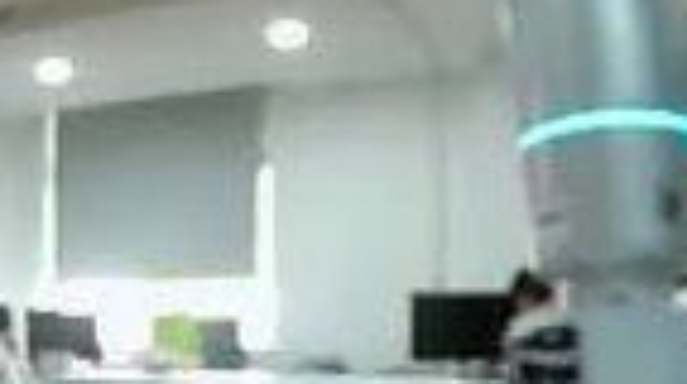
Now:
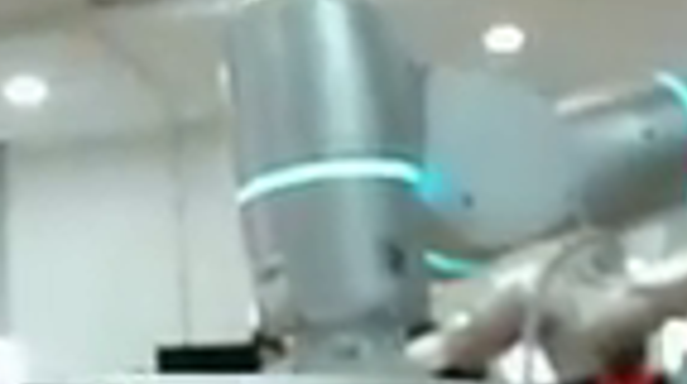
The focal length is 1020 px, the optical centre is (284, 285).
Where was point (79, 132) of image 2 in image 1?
[340, 76]
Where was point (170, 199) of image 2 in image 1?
[431, 144]
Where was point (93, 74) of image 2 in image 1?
[355, 19]
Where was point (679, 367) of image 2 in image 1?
out of view
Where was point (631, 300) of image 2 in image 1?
out of view
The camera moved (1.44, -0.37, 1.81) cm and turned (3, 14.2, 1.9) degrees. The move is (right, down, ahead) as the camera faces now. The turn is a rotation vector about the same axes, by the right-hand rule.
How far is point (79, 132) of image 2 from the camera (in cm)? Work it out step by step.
Same point in image 1: (340, 76)
Lens distortion: small
Corrected for the turn = (340, 76) rotated by (-3, -14.2, -1.9) degrees = (79, 131)
Shift in y = 131 - 132 = -1 px, too small to triangulate
Estimated depth ~ 527.2 cm
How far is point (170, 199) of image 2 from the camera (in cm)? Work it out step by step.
Same point in image 1: (431, 144)
Lens distortion: small
Corrected for the turn = (431, 144) rotated by (-3, -14.2, -1.9) degrees = (173, 198)
Shift in x = 173 - 170 = 3 px, too small to triangulate
Estimated depth ~ 520.6 cm
